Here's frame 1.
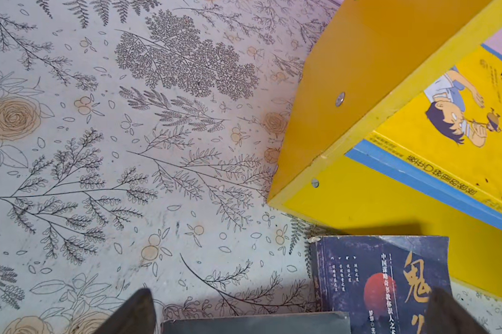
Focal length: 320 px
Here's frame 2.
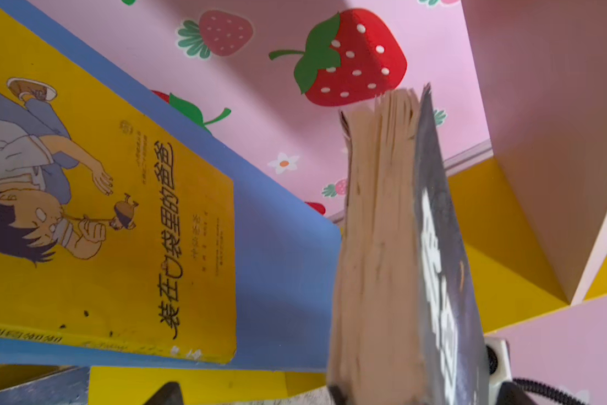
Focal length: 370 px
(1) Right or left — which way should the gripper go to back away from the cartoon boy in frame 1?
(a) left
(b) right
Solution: (a) left
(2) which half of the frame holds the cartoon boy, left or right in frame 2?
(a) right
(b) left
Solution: (b) left
